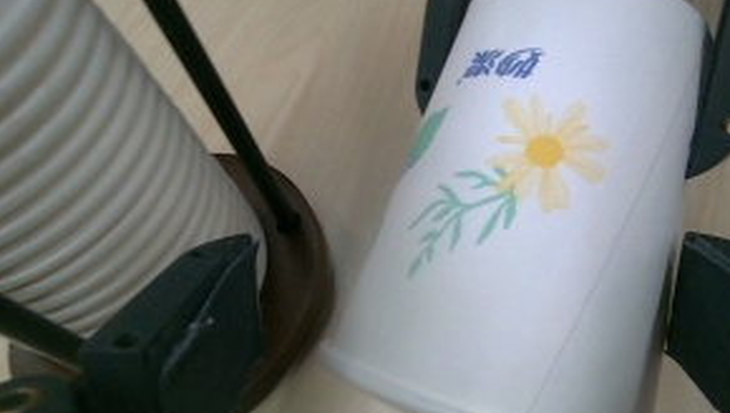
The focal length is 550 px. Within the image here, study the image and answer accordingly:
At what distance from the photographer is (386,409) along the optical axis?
155mm

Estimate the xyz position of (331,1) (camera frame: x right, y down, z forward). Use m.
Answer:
(-0.016, -0.102, 0.279)

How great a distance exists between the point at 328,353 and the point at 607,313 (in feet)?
0.15

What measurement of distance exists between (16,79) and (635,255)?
106 millimetres

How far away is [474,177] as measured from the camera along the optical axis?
3.47 inches

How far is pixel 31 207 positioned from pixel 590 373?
4.05 inches

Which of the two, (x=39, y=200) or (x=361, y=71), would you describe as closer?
(x=39, y=200)

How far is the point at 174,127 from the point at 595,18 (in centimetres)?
9.8

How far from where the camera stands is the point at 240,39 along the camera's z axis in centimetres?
27.7

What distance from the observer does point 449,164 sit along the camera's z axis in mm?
92

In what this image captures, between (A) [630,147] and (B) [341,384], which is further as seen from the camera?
(B) [341,384]

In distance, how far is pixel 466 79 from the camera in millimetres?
98

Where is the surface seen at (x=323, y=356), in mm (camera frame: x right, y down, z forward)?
(-7, 26, 95)

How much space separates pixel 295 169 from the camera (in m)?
0.22

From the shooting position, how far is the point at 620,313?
0.262 ft

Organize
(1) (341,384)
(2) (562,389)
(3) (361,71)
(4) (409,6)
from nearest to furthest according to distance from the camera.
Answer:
(2) (562,389)
(1) (341,384)
(3) (361,71)
(4) (409,6)

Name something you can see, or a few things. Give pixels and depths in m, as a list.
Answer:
- cup (529, 217): 0.082 m

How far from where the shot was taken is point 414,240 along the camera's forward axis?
90 millimetres
